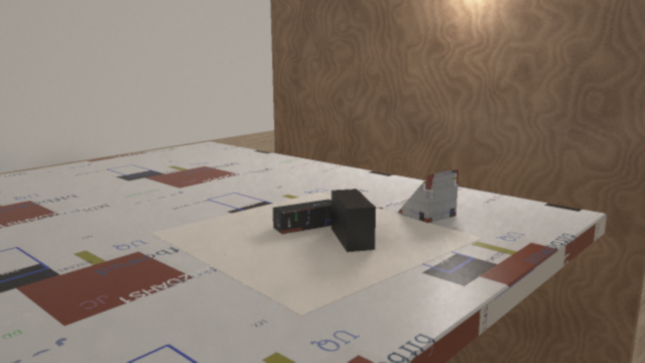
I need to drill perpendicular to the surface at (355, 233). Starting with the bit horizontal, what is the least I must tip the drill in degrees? about 0°
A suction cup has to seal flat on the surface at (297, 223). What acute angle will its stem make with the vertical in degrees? about 90°
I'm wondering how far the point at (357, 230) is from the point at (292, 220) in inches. about 3.8 inches
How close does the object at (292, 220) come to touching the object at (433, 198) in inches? about 3.6 inches
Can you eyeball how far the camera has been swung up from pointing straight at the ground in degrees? about 76°
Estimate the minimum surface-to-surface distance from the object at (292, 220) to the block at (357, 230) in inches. about 0.4 inches
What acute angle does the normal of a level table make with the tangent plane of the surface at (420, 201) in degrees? about 0°
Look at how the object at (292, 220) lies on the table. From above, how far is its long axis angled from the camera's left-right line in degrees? about 27°
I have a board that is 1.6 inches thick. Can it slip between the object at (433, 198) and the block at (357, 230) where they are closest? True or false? true
